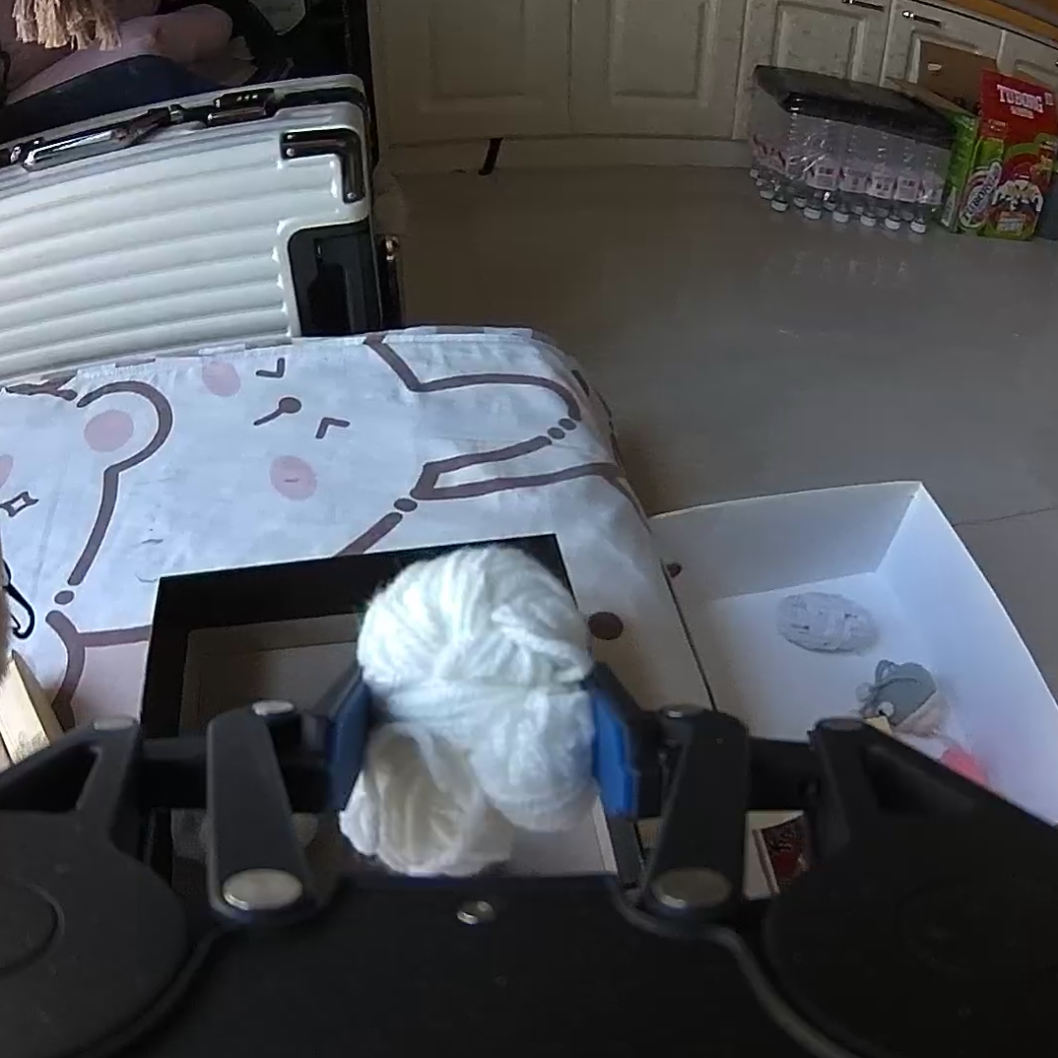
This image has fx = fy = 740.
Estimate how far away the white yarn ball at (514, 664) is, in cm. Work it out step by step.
Actual span ≈ 3.4 cm
Opposite edges: (448, 741), (572, 598)
Span in the image = √((572 - 448)² + (741 - 598)²) = 189 px
Depth = focal length × actual span / span in the image = 740 × 3.4 / 189 = 13.3 cm
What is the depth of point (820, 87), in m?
1.138
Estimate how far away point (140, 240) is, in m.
0.523
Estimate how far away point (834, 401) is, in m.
0.843
